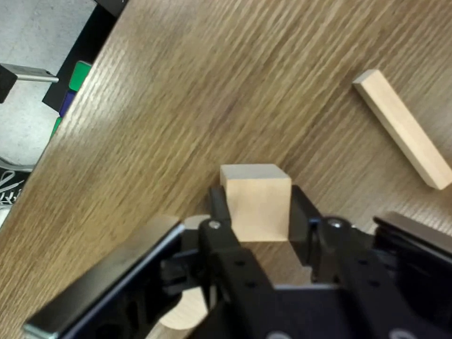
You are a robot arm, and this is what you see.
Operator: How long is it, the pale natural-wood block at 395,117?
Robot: Roughly 7.3 cm.
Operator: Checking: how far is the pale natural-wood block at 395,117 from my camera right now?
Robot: Looks like 16.8 cm.
